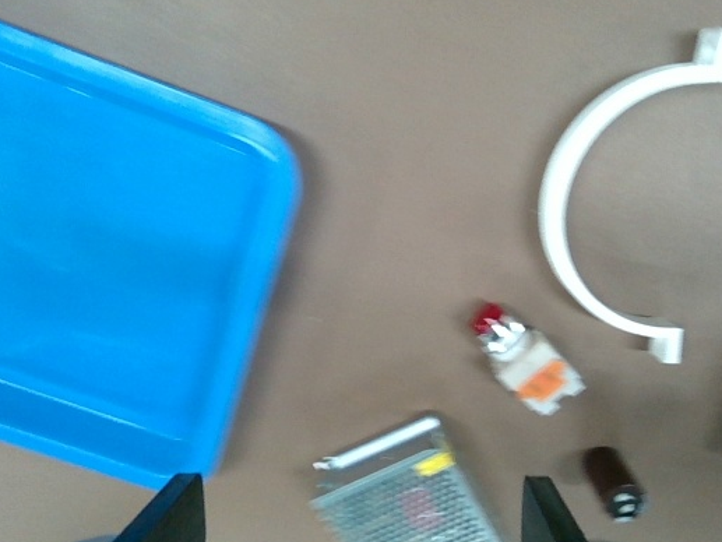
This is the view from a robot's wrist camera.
The spot at pixel [66, 470] appears at a camera distance of 0.419 m.
The spot at pixel [548, 428] is at a depth of 0.378 m.
Taking depth into account, the spot at pixel [292, 13] and the spot at pixel [548, 428] are 0.320 m apart.
